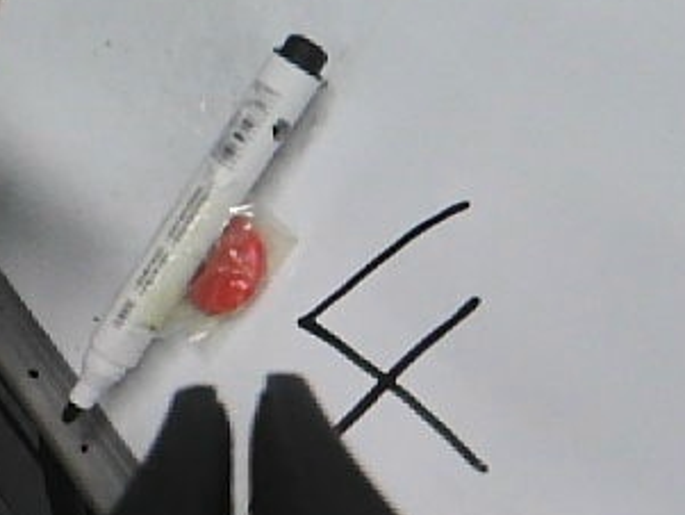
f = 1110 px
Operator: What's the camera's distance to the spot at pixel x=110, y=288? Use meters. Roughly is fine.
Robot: About 0.35 meters.
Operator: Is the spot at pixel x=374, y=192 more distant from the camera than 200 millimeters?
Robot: yes
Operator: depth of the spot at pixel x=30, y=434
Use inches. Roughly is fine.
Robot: It's about 14 inches away.
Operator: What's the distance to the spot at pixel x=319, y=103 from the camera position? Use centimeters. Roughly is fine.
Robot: Estimated at 32 centimeters.
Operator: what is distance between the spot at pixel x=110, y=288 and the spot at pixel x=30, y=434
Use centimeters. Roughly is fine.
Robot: Straight line: 5 centimeters.
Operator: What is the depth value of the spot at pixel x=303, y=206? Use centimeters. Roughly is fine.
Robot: Roughly 32 centimeters.
